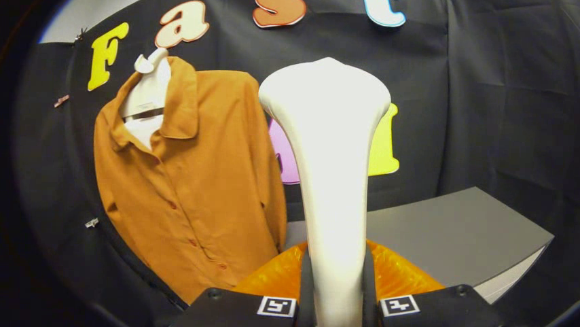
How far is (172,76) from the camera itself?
0.310m

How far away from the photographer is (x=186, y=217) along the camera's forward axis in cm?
37.2

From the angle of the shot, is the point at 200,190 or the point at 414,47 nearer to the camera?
the point at 200,190

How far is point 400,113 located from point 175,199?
2.602 ft

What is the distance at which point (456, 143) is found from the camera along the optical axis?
745mm

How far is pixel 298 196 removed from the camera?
0.854 m

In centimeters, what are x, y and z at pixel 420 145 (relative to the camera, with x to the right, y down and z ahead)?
(52.6, -8.2, 79.3)

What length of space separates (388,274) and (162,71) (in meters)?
0.456

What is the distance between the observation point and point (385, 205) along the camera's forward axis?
874 millimetres

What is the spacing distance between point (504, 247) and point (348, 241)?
1.222 feet

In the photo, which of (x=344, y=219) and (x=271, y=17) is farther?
(x=271, y=17)

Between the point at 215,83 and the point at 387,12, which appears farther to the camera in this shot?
the point at 387,12

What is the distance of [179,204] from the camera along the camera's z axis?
14.38 inches

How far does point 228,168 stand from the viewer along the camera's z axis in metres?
0.351

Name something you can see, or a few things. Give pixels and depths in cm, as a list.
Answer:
- orange shirt (192,181): 35.8 cm
- white garment steamer (327,168): 11.2 cm

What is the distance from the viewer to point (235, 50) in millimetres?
662

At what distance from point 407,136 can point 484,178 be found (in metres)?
0.400

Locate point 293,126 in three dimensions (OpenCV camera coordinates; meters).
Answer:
(0.001, -0.023, 0.118)
